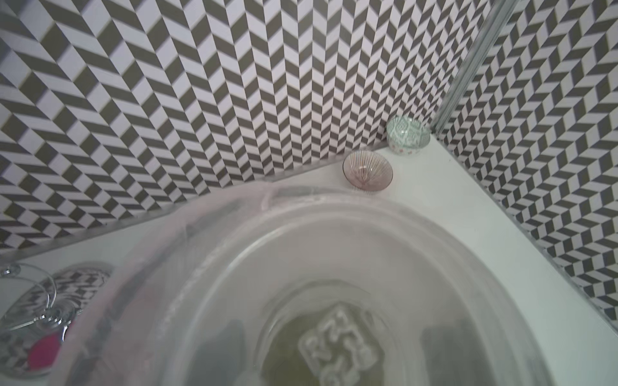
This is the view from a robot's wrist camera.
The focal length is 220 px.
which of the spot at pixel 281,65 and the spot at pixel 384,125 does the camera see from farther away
the spot at pixel 384,125

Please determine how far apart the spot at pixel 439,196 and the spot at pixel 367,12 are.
40.8 cm

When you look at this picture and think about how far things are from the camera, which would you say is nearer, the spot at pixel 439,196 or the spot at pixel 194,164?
the spot at pixel 194,164

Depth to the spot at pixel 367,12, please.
35.2 cm

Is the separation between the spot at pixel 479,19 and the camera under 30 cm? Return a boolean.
false

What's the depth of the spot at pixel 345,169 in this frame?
52.7 cm

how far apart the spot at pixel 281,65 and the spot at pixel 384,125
32.6 cm

